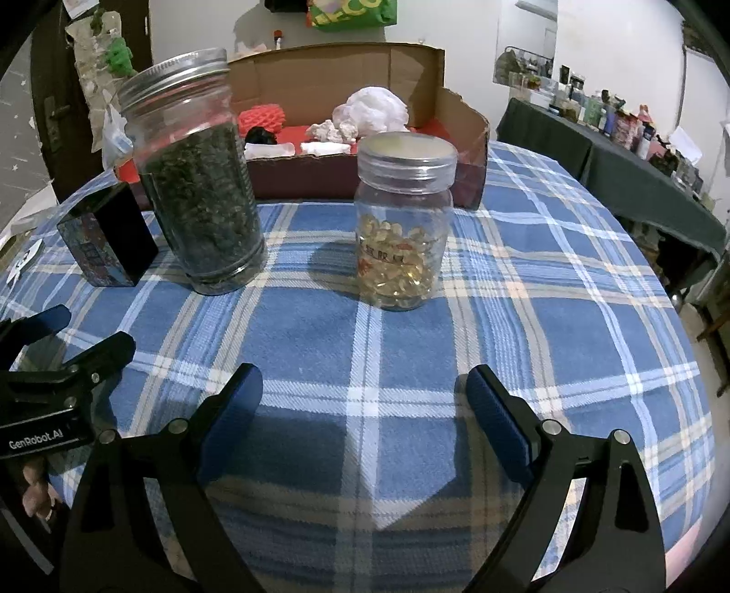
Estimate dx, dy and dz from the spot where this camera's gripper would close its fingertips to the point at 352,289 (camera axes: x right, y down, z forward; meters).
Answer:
(-0.006, -0.037, 0.022)

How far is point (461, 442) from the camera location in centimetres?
9.3

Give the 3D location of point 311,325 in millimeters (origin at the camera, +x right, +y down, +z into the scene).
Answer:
(-25, 17, 135)

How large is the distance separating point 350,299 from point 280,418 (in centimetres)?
7.0

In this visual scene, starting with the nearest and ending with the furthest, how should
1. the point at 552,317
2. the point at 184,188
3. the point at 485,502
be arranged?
the point at 485,502 < the point at 184,188 < the point at 552,317

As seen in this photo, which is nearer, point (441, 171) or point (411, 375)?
point (441, 171)

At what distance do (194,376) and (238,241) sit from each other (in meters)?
0.074

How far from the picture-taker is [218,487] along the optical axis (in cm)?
7.9

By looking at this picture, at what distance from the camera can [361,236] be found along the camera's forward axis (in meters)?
0.127

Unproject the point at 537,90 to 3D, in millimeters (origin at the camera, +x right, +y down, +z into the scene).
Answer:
(771, -883, 821)

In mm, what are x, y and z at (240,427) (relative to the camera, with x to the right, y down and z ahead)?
(-43, 48, 85)

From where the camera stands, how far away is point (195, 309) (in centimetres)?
14.1

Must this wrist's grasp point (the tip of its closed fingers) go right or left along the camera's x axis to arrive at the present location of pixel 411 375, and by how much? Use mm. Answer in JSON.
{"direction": "right", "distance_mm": 20}

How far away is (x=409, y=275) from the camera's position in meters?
0.128

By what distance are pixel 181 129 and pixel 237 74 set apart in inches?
15.36

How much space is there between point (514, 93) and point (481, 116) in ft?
3.980

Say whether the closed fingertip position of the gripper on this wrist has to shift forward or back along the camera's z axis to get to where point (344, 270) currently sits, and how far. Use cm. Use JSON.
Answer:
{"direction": "forward", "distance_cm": 3.2}

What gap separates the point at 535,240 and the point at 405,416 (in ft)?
0.539

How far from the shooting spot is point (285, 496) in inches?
3.14

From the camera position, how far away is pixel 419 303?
0.464 feet

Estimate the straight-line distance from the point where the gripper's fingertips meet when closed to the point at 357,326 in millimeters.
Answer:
21

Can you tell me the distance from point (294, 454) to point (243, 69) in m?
0.501

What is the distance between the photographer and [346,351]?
0.411ft

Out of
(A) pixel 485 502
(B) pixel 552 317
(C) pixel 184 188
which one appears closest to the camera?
(A) pixel 485 502

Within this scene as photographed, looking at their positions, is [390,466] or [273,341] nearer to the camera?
[390,466]

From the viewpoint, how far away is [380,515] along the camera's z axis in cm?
7.5

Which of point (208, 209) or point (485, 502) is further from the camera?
point (208, 209)
